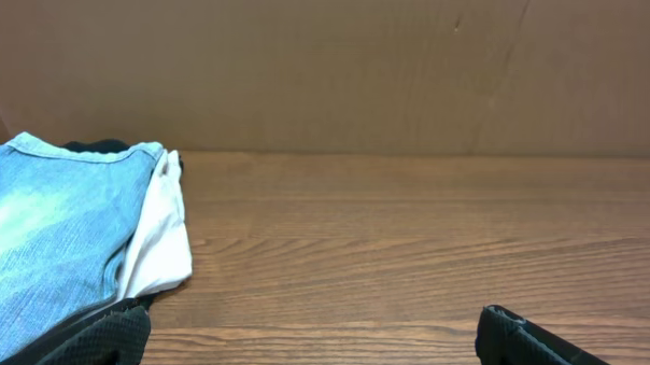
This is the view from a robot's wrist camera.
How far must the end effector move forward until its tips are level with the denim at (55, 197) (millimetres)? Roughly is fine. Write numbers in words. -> two hundred seventy-nine millimetres
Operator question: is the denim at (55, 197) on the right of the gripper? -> nope
